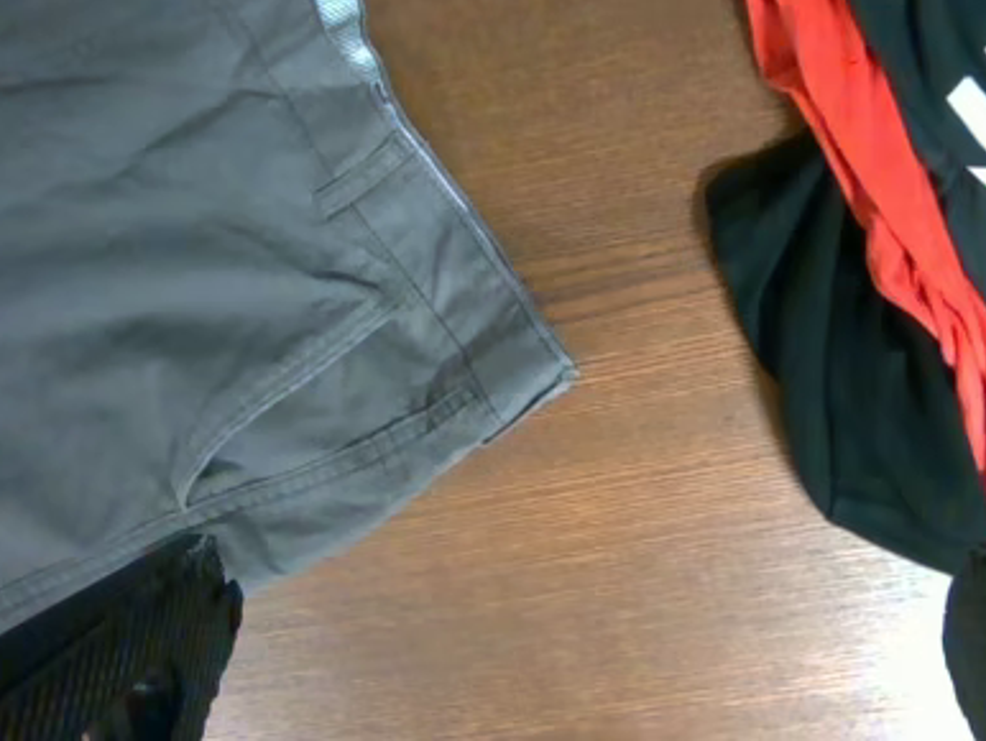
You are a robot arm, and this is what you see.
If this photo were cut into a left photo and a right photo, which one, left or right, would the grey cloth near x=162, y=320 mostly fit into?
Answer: left
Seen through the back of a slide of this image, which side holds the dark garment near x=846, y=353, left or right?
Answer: left
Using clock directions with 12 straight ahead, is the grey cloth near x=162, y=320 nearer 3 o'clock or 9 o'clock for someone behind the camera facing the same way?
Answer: 9 o'clock
